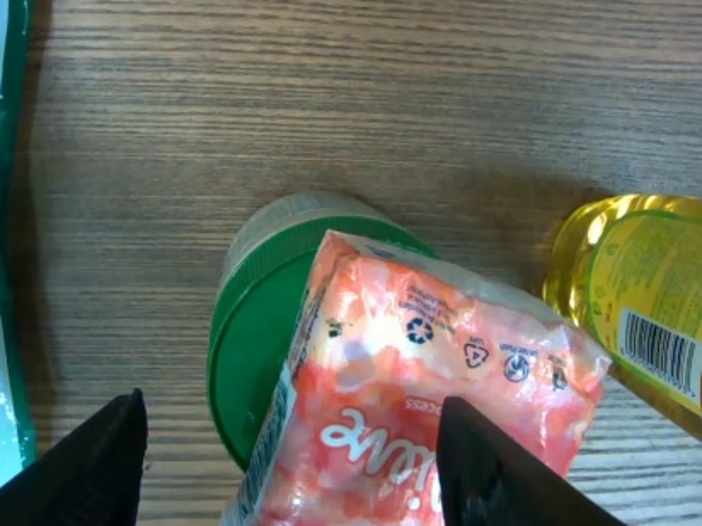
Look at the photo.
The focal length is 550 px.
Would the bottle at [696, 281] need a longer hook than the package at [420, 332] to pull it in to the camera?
yes
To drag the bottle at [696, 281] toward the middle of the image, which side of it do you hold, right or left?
left
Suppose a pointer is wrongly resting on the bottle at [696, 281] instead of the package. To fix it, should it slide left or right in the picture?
left
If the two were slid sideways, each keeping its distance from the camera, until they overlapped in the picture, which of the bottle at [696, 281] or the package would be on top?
the package
